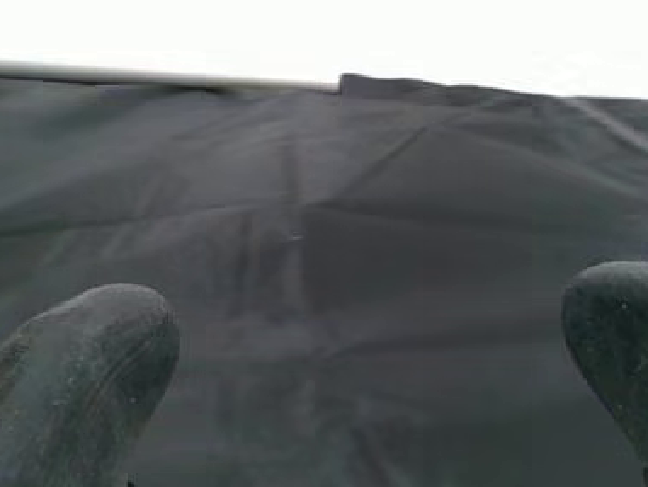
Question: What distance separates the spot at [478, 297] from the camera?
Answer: 0.263 m

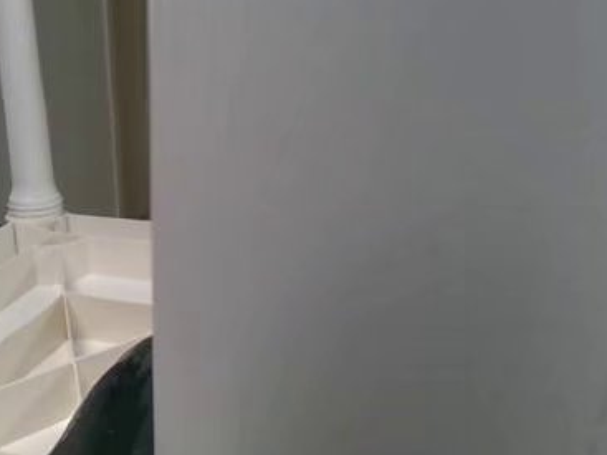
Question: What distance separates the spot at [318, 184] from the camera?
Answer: 0.056 m

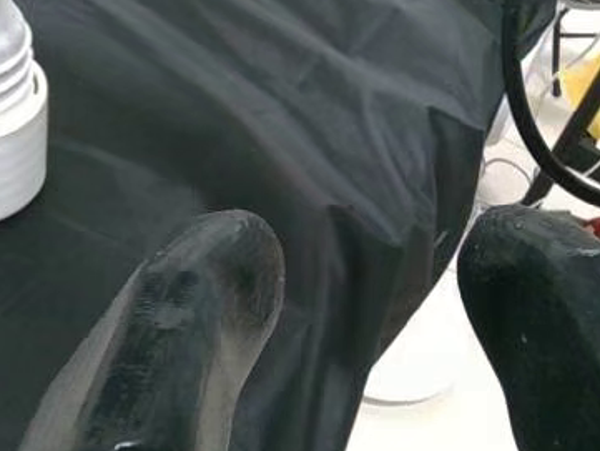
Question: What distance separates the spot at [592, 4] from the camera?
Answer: 0.631 m

